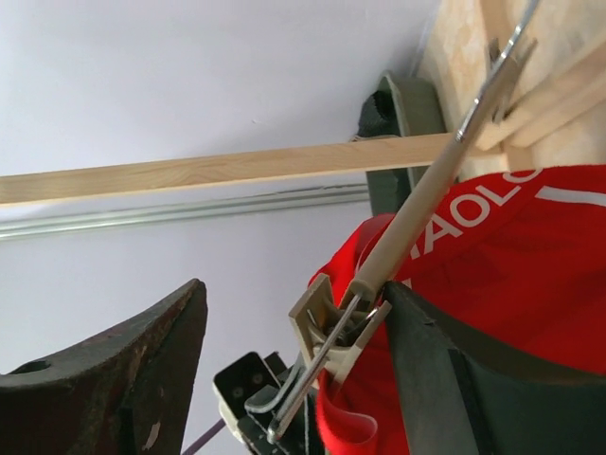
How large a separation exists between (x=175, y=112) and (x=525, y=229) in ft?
1.94

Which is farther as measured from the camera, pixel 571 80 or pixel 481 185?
pixel 571 80

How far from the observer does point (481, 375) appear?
69 millimetres

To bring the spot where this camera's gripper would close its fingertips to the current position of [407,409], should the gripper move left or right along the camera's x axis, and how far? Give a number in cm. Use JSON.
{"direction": "right", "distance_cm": 3.1}

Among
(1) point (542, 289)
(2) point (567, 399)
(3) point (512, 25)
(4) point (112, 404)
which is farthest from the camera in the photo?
(3) point (512, 25)

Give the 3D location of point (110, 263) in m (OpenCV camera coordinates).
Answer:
(-0.416, 0.077, 0.887)

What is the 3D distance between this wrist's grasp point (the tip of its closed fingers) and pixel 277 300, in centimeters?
71.8

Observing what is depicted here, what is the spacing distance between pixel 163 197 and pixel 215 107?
301mm

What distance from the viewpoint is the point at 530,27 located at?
0.33 m

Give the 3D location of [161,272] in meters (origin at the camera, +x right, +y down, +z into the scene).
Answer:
(-0.302, 0.096, 0.878)

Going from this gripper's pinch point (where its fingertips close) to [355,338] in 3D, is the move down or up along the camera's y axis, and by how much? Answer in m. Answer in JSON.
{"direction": "down", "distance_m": 0.019}

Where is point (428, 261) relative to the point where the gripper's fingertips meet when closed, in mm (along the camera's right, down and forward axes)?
(56, -7, 29)

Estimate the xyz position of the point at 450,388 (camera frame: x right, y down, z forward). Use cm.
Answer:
(3.0, 3.3, 8.3)

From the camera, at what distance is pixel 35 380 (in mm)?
61

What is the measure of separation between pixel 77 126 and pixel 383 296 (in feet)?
2.20

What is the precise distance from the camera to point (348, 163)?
0.34 m

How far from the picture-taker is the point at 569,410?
48 millimetres

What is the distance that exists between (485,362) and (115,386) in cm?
6.8

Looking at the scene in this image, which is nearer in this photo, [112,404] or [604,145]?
[112,404]

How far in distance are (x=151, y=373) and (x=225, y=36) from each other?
1.720ft

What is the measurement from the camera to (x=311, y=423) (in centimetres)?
22.0

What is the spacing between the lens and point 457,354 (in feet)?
0.27

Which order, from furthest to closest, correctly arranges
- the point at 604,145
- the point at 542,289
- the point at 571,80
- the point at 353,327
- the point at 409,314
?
1. the point at 604,145
2. the point at 571,80
3. the point at 542,289
4. the point at 353,327
5. the point at 409,314

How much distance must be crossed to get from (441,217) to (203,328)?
4.41 inches

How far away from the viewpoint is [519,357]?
0.258 ft

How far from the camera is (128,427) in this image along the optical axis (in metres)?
0.08

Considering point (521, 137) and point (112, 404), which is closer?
point (112, 404)
